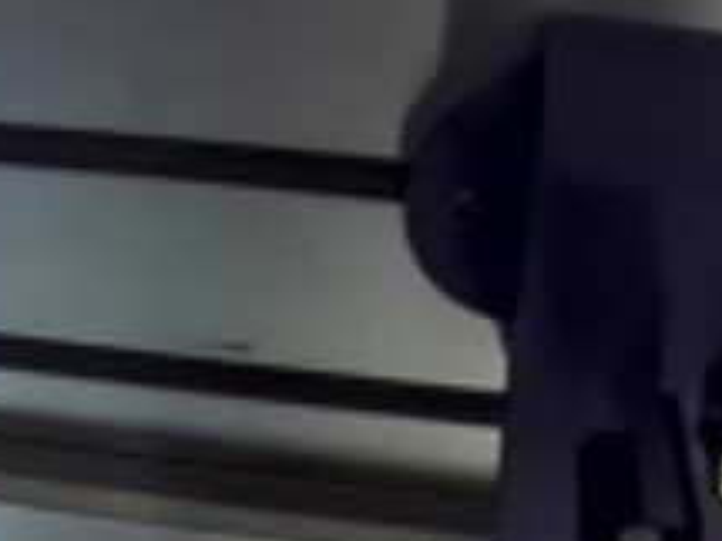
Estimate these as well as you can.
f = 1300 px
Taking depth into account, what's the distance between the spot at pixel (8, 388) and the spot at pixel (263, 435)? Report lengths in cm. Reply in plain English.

The distance separating the spot at pixel (8, 388) and the spot at pixel (263, 435) is roughly 6.0 cm.

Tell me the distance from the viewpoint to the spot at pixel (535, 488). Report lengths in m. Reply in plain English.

The range from the camera to the spot at pixel (535, 488) is 0.185 m.

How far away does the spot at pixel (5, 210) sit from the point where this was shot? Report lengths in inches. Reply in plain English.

The camera is separated from the spot at pixel (5, 210) by 10.2 in.

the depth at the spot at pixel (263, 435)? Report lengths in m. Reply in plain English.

In camera coordinates, the spot at pixel (263, 435) has a depth of 0.281 m.

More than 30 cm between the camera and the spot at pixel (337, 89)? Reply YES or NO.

NO

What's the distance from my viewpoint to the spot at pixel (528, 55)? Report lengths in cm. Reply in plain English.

From where the picture was taken, the spot at pixel (528, 55) is about 22.8 cm away.

